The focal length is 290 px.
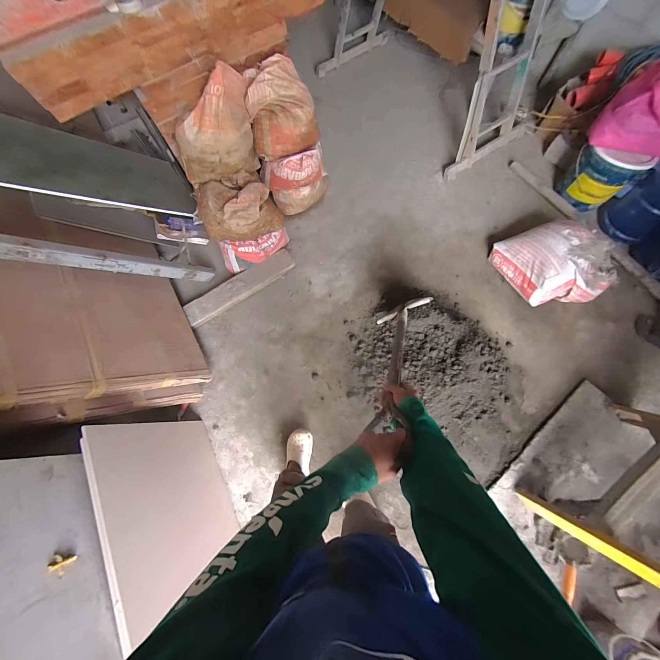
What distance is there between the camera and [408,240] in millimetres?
1563

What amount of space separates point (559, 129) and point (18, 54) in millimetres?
2313

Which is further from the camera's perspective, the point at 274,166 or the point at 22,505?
the point at 274,166

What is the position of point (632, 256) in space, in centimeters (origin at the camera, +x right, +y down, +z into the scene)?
(150.2, -36.3, 143.0)

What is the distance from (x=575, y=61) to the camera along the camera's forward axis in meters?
1.64

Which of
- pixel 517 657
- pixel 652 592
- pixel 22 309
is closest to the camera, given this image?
pixel 517 657

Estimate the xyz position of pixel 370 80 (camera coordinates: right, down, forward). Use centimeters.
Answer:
(27.5, -169.8, 196.4)

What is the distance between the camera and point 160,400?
1.13 metres

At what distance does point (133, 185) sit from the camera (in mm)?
1360

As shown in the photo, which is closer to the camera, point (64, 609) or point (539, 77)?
point (64, 609)

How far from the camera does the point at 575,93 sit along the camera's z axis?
1.49m

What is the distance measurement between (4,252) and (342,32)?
6.894ft

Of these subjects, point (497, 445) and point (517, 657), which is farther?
point (497, 445)

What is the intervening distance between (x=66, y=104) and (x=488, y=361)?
1.87m

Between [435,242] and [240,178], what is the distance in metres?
1.03

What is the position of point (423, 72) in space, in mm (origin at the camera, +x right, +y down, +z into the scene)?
(620, -1702, 1903)

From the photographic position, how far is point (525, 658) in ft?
0.64

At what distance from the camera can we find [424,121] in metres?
1.94

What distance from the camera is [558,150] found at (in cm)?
162.5

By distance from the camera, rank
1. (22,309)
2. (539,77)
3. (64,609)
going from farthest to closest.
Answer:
(539,77) → (22,309) → (64,609)

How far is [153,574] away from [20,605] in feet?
0.89

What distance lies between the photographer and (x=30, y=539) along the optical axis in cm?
58.0

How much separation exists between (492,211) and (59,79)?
1.90 metres
